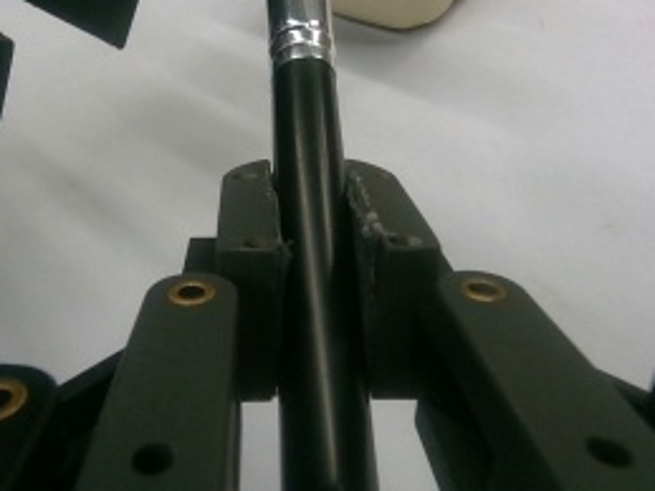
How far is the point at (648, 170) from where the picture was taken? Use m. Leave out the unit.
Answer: 0.207
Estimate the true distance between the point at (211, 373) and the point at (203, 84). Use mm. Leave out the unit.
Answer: 251
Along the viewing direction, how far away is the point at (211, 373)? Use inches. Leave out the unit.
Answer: 2.3
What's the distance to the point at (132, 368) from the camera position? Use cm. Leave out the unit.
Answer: 5.8
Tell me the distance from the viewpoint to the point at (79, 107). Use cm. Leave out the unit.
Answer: 29.3
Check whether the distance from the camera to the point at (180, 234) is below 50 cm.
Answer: Yep
